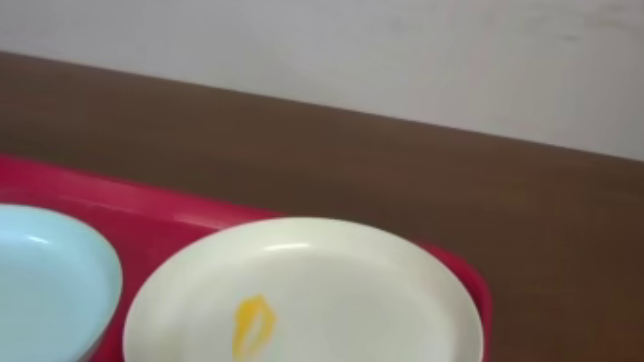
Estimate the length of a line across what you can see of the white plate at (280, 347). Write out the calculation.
Real size ≈ 18.5 cm
Edge pixels: (125, 347), (482, 347)
Size in pixels = 482 − 125 = 357 px
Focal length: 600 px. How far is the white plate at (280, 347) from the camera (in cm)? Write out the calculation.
Depth = focal length × real size ÷ size in pixels = 600 × 18.5 ÷ 357 = 31.1 cm
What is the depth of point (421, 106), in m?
0.624
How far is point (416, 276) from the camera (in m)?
0.379
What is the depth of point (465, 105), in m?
0.616
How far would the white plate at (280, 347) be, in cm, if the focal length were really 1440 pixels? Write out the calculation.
Depth = focal length × real size ÷ size in pixels = 1440 × 18.5 ÷ 357 = 74.6 cm
